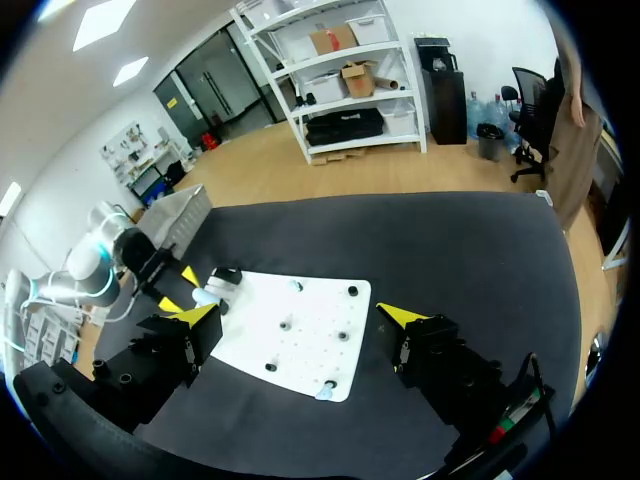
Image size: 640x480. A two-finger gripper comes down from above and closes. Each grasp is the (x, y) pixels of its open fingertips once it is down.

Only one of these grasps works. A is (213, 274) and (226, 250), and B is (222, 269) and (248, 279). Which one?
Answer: B

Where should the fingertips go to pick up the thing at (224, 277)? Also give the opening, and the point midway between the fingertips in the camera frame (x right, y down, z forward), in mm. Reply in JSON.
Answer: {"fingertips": [[225, 288], [238, 264]], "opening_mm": 50, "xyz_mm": [-134, 77, 361]}

